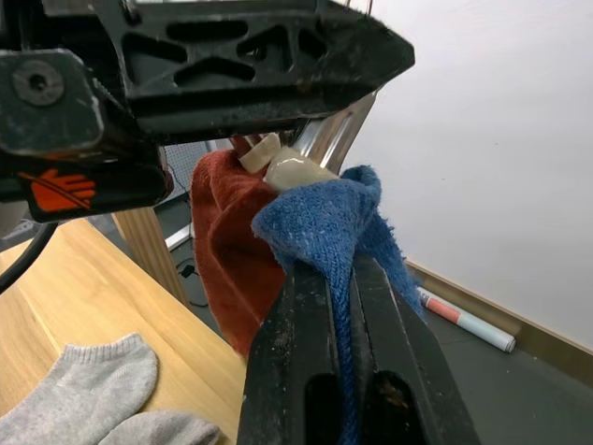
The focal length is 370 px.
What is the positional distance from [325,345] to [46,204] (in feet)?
0.220

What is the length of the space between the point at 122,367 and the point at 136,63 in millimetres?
274

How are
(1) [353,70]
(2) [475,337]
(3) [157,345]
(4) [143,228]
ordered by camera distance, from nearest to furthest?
1. (1) [353,70]
2. (3) [157,345]
3. (4) [143,228]
4. (2) [475,337]

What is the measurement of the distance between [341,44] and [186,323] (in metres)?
0.289

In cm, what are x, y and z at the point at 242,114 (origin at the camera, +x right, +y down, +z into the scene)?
(-1.2, -2.4, 8.3)

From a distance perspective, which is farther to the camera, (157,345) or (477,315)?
(477,315)

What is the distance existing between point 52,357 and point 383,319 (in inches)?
13.52

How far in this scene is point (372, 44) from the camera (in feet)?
0.285

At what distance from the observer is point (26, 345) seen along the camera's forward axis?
0.322m

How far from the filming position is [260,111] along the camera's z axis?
0.084 metres

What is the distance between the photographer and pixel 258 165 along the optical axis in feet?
0.452

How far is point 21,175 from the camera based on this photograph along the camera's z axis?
75mm

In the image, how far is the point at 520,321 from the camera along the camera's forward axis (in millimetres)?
931

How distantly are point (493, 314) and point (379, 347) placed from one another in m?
1.088

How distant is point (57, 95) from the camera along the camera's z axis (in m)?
0.062

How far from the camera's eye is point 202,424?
0.238m

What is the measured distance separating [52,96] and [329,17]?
58 mm

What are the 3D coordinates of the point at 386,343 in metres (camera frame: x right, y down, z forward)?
(0.015, 0.021, 0.062)

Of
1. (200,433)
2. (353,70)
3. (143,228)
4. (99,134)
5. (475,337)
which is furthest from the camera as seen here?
(475,337)

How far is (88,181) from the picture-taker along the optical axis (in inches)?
3.15

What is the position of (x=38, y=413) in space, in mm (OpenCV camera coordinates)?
(-185, 137, 260)

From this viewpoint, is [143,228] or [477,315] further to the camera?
[477,315]

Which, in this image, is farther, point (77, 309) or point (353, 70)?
point (77, 309)
